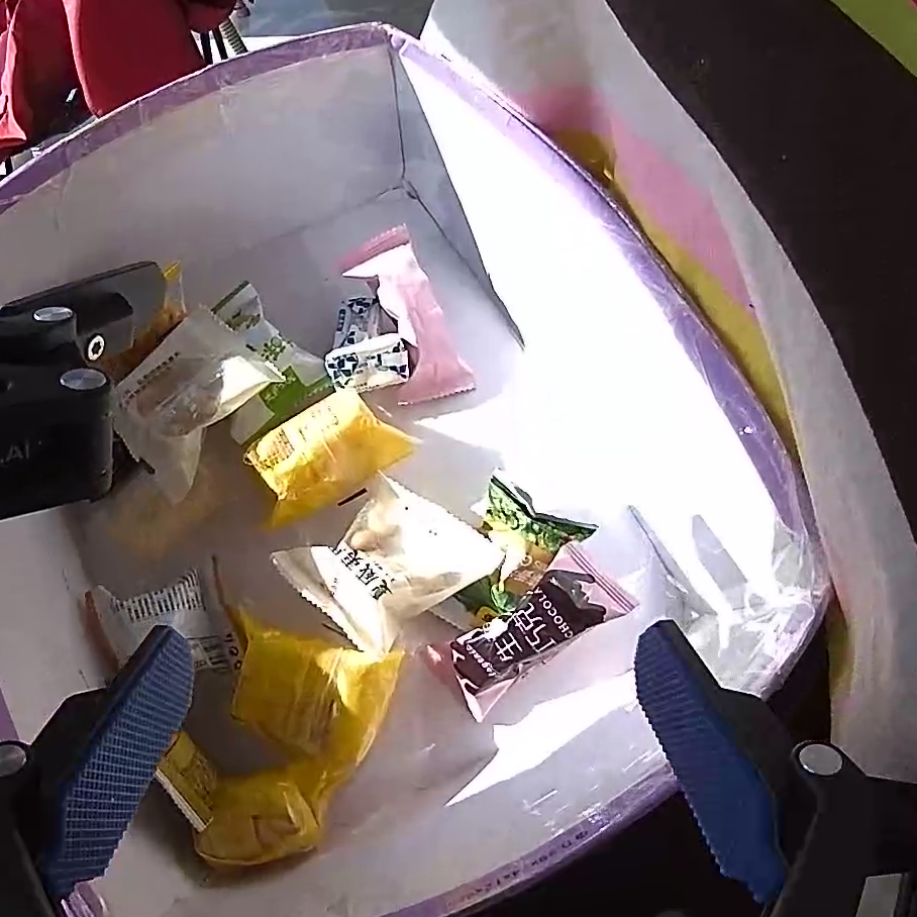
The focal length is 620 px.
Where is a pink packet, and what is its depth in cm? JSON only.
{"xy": [388, 258], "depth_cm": 28.0}
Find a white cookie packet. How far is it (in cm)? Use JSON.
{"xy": [404, 553], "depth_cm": 25.4}
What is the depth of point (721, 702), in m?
0.082
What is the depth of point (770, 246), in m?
0.084
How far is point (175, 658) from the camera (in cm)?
10.2
